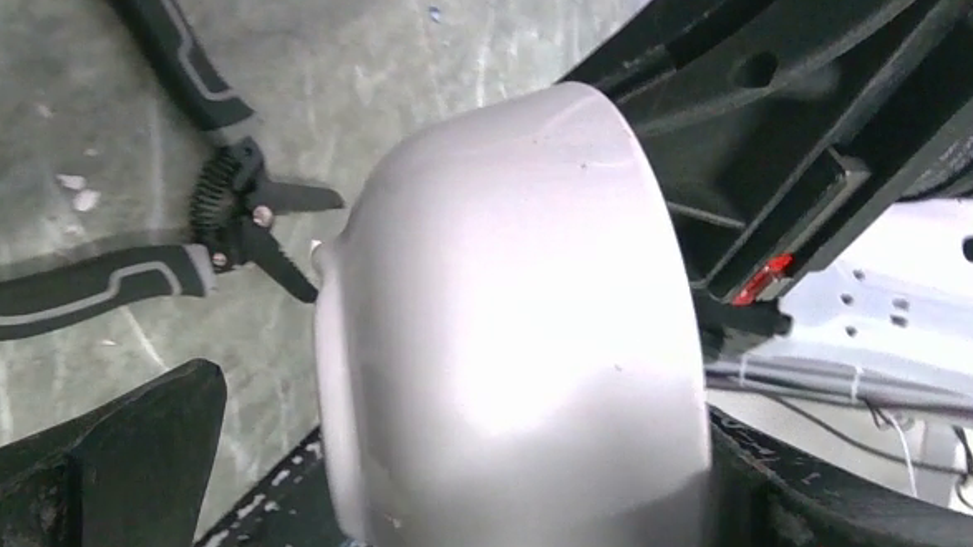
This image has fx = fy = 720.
Query: Is the pliers @ (163, 256) leftward or rightward of the gripper? Answer in a sentence.
Result: Relative to the gripper, the pliers @ (163, 256) is on the left.
Query: From the fingertips, how far forward (along the gripper axis) is the pliers @ (163, 256)? Answer in a sentence.
Result: Counting only the direction the gripper points, the pliers @ (163, 256) is ahead of the jaw tips by 78 millimeters.
